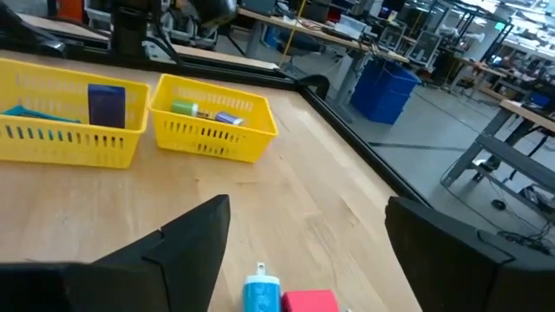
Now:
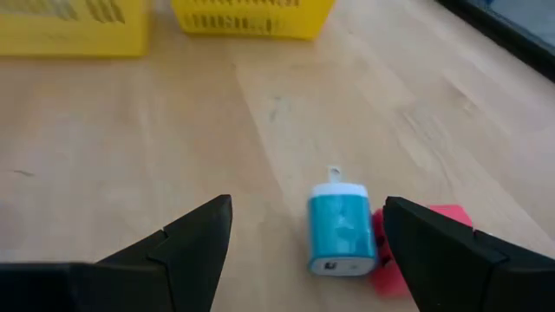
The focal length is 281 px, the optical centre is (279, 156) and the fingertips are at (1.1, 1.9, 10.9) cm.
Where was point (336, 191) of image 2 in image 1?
[261, 281]
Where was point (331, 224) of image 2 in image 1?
[256, 302]
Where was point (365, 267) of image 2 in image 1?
out of view
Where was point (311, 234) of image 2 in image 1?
[244, 308]
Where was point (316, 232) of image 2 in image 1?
[247, 307]
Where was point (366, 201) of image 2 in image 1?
[278, 288]
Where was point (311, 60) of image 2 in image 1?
[251, 178]
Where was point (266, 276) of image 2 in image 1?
out of view
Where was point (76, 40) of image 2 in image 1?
[81, 155]
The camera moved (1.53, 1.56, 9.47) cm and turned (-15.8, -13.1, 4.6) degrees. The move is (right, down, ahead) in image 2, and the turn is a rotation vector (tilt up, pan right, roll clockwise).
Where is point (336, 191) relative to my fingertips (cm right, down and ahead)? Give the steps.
Match in image 1: (261, 281)
Lens distortion: small
With the camera's turn undone = (261, 281) rotated by (15.8, 13.1, -4.6) degrees = (331, 196)
Shift in x = 331 - 336 = -5 px, too small to triangulate
Depth by eye ≈ 12.9 cm
Right of the camera = (x - centre x) · depth / focal length = (336 - 279) · 12.9 / 281 = 2.6 cm
Down from the camera = (y - centre y) · depth / focal length = (191 - 156) · 12.9 / 281 = 1.6 cm
From the fingertips = (right, down, depth) - fingertips = (2.6, 1.6, 12.9) - (1.1, 1.9, 10.9) = (1.5, -0.3, 2.0) cm
If I closed now, would that point be between the fingertips? no
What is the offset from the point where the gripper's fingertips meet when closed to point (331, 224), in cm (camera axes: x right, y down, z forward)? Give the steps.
Match in image 1: (256, 302)
Lens distortion: small
With the camera's turn undone = (256, 302) rotated by (15.8, 13.1, -4.6) degrees = (328, 214)
Shift in y = 214 - 224 = -10 px
Pixels from centre = 214 - 156 = 58 px
Depth = (focal length · move down - pixels from centre · move ahead) / shift = (281 · 1.56 - 58 · 9.47) / (-10) = (438.36 - 549.26) / (-10) = -110.9 / (-10) = 11.1 cm
Right of the camera = (x - centre x) · depth / focal length = (331 - 279) · 11.1 / 281 = 2.1 cm
Down from the camera = (y - centre y) · depth / focal length = (224 - 156) · 11.1 / 281 = 2.7 cm
From the fingertips = (right, down, depth) - fingertips = (2.1, 2.7, 11.1) - (1.1, 1.9, 10.9) = (1.0, 0.8, 0.2) cm
If I closed now, would that point be between the fingertips? yes
